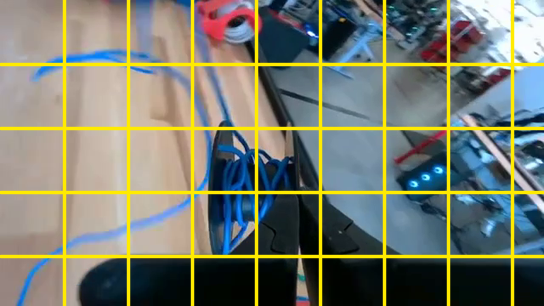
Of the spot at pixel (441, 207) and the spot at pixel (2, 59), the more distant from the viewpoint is the spot at pixel (441, 207).
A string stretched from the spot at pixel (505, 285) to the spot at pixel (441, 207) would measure 3.21 m.
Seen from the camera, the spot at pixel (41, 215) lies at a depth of 0.22 m.
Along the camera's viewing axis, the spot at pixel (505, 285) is 0.03 m out.
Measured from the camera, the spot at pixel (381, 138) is 2.92 m away.
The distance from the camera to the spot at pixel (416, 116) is 4.11 m.
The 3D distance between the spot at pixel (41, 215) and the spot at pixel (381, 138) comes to 3.04 m.
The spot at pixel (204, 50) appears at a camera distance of 0.50 m.
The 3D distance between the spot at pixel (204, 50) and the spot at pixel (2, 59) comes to 0.29 m.
